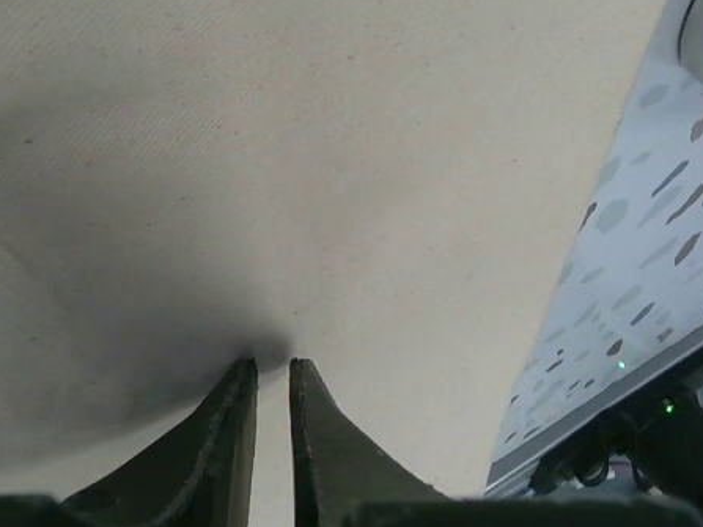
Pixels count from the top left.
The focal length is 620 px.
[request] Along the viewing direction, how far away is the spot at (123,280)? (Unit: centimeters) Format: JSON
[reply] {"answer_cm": 10.3}
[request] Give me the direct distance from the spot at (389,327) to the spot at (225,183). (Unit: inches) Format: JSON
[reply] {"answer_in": 3.1}
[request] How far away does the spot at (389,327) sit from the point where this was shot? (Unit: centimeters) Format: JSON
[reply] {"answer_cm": 16.8}
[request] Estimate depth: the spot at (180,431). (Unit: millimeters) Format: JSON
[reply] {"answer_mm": 95}
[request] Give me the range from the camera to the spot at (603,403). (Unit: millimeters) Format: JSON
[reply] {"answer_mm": 409}
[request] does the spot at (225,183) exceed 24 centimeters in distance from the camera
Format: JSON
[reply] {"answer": false}
